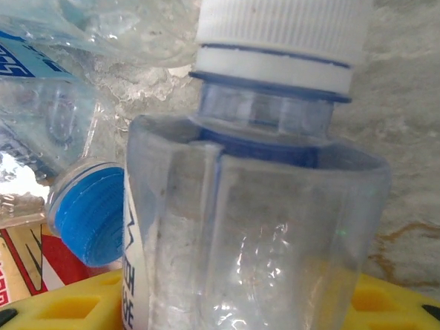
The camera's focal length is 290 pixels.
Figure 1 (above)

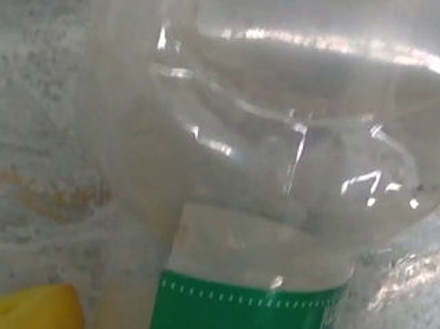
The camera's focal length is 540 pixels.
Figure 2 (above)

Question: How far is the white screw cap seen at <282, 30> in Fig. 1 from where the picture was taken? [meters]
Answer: 0.057 meters

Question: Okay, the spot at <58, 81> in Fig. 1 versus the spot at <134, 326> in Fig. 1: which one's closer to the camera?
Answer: the spot at <134, 326> in Fig. 1

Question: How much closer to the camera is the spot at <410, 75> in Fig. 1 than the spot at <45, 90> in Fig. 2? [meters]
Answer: 0.038 meters

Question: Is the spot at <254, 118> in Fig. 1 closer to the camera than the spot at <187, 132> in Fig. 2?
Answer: yep

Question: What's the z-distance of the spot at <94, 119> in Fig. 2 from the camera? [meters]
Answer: 0.114 meters

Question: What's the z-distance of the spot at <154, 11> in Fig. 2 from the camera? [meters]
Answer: 0.114 meters

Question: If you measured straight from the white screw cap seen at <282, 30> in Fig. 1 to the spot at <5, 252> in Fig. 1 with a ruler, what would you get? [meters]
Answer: 0.137 meters

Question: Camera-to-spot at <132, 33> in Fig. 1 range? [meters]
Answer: 0.119 meters

